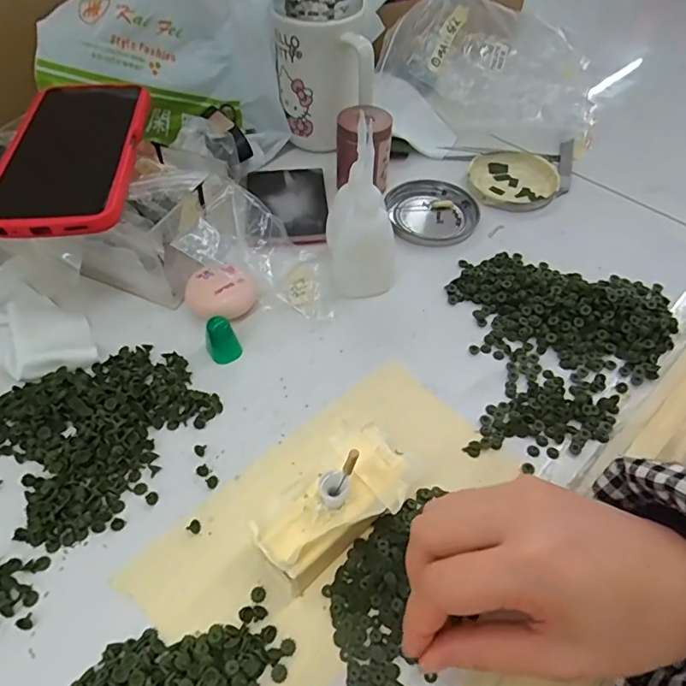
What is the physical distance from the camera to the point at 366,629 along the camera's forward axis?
0.244 metres

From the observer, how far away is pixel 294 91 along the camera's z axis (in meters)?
0.456

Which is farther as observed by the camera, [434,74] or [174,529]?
[434,74]

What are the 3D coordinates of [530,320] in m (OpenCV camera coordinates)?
(0.130, -0.016, 0.358)

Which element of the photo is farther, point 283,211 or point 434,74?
point 434,74

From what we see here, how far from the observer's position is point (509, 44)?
520 millimetres

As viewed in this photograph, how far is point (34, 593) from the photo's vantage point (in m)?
0.252

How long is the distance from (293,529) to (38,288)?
272mm

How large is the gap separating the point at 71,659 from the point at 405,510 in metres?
0.173

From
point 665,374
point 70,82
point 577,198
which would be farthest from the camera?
point 577,198

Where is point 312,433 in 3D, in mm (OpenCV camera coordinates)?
(-18, 54, 309)

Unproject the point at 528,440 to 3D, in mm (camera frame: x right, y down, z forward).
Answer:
(111, 58, 309)

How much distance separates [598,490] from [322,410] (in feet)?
0.514

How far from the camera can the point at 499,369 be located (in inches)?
13.49

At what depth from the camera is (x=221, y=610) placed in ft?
0.816

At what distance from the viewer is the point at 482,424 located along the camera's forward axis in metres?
0.314

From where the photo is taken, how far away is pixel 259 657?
0.764 ft

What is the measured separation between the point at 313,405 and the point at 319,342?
5.1cm

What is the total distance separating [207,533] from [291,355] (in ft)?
0.403

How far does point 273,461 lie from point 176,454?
0.184ft

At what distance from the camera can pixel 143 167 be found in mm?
358

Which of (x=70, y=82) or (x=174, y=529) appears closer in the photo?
(x=174, y=529)

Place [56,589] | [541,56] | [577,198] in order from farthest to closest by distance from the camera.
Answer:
[541,56]
[577,198]
[56,589]
